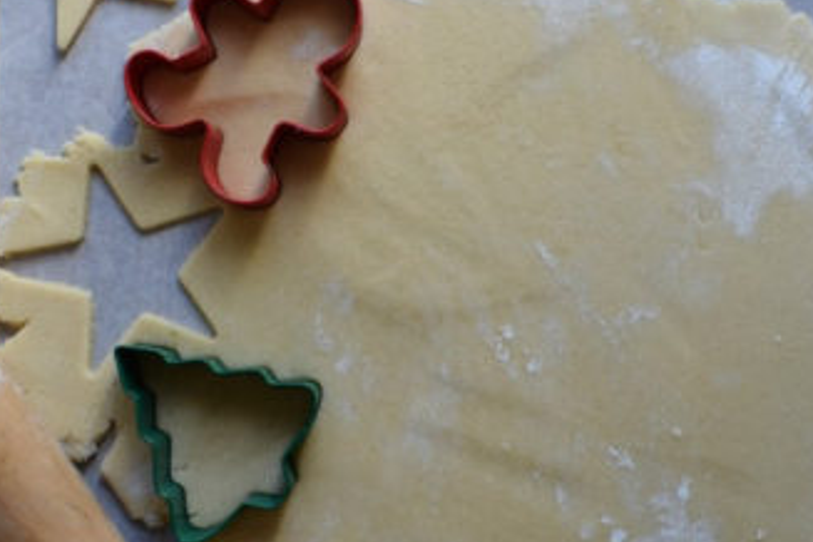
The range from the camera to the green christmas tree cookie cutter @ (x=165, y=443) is 65.9 centimetres.
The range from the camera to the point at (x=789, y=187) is 67.0 centimetres.
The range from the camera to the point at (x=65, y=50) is 68.8 centimetres.
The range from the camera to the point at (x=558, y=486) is 66.1 centimetres.
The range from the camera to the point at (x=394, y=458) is 66.4 centimetres.
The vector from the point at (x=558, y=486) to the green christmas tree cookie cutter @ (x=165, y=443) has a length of 13.6 centimetres.
